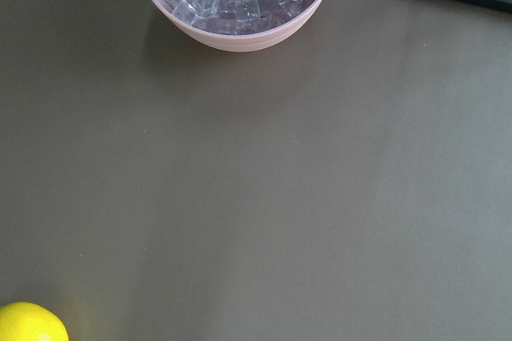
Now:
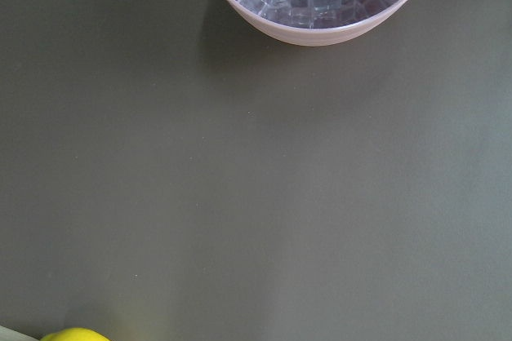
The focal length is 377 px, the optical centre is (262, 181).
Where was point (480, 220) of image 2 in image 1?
[383, 202]
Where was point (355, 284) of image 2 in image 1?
[277, 259]
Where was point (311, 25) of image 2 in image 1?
[235, 33]
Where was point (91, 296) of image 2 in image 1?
[39, 275]
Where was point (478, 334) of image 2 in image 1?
[382, 300]
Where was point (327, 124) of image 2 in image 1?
[255, 120]
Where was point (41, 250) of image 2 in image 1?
out of view
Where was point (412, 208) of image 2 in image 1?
[326, 192]
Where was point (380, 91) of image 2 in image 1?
[299, 93]
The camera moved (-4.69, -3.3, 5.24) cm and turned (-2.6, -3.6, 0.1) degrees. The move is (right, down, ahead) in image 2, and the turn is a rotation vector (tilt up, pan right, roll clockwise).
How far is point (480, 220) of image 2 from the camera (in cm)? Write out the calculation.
Match in image 1: (383, 202)
Lens distortion: small
Without the rotation = (383, 202) rotated by (2.6, 3.6, -0.1) degrees = (410, 185)
Parallax in x = 410 - 480 = -70 px
Pixels from centre = 410 - 262 = 148 px
Depth = (focal length * move right - pixels from centre * move ahead) / parallax = (377 * (-4.69) - 148 * 5.24) / (-70) = (-1768.13 - 775.52) / (-70) = -2543.65 / (-70) = 36.3 cm
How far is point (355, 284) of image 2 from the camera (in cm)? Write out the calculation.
Match in image 1: (277, 259)
Lens distortion: small
Without the rotation = (277, 259) rotated by (2.6, 3.6, -0.1) degrees = (301, 242)
Parallax in x = 301 - 355 = -54 px
Pixels from centre = 301 - 262 = 39 px
Depth = (focal length * move right - pixels from centre * move ahead) / parallax = (377 * (-4.69) - 39 * 5.24) / (-54) = (-1768.13 - 204.36) / (-54) = -1972.49 / (-54) = 36.5 cm
